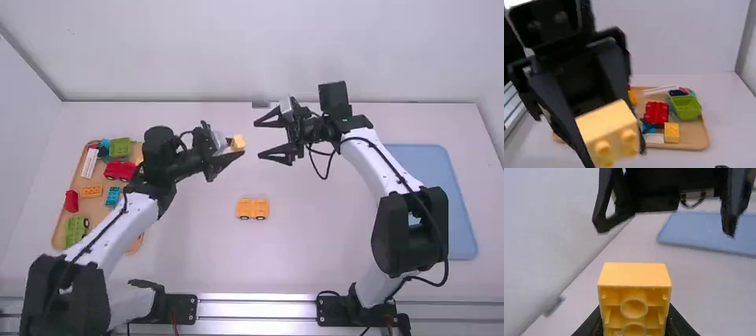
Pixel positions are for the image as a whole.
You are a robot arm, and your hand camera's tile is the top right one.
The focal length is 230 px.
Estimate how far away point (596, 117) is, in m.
0.133
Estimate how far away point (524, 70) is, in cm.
18.3
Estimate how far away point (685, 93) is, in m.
0.646
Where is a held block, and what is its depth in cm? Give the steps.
Position in the image: (609, 131)
Edge pixels: (586, 145), (637, 123)
Apparent size = sqrt((637 - 586)^2 + (145 - 123)^2) = 56 px
Physical size: about 3.1 cm
Distance = focal length * physical size / apparent size = 230 * 3.1 / 56 = 12.7 cm
